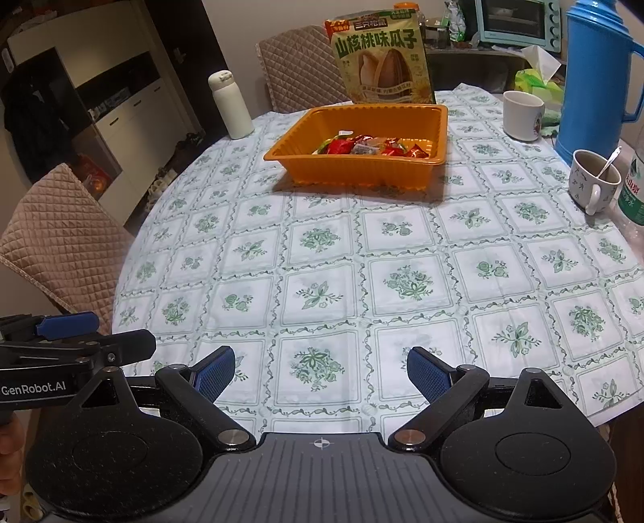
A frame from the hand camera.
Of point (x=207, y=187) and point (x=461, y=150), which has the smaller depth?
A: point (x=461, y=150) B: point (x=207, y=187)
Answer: A
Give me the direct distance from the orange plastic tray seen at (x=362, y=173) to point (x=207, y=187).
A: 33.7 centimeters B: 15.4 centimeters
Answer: A
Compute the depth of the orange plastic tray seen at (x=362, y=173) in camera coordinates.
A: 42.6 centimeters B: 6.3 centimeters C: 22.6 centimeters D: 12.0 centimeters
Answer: A
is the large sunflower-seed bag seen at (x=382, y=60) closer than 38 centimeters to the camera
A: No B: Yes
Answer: A
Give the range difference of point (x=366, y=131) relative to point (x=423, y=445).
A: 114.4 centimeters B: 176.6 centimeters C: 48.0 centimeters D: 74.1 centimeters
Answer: C
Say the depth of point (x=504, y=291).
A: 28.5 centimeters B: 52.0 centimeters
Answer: A
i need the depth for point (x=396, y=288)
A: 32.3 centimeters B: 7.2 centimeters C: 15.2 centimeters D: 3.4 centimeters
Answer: A
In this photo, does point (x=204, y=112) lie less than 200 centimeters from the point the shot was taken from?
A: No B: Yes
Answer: A
